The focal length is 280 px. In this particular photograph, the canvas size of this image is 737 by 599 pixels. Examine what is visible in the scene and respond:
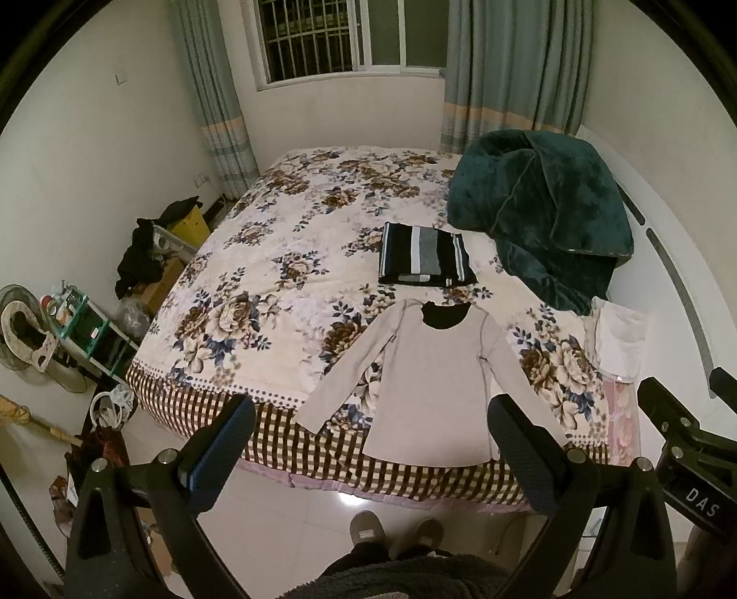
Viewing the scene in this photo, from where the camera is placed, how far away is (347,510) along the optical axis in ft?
3.151

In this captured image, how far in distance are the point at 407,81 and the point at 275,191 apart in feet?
3.529

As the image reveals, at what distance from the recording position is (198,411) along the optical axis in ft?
2.223

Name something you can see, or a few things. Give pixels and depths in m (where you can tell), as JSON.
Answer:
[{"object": "beige long-sleeved shirt", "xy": [432, 382], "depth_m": 0.723}, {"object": "dark green blanket", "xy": [542, 217], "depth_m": 0.901}, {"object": "green shelf", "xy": [86, 327]}, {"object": "floral bed", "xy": [259, 294], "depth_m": 0.921}]

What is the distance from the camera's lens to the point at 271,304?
892 millimetres

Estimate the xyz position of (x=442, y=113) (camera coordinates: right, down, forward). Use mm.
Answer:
(459, -1258, 1419)

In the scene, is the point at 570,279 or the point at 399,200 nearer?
the point at 570,279

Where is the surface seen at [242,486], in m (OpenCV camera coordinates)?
(-0.573, 0.783, 1.005)

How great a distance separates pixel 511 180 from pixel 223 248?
1.244 m

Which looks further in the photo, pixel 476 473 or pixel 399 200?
pixel 399 200

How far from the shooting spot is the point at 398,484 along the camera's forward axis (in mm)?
572

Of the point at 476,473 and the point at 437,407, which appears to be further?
the point at 437,407

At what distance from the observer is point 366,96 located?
1.437 meters

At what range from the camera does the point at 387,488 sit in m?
0.575

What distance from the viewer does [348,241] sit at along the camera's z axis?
1058 millimetres

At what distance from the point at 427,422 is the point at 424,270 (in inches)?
17.88

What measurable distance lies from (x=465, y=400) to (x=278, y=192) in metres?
1.287

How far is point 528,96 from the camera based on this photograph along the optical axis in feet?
3.587
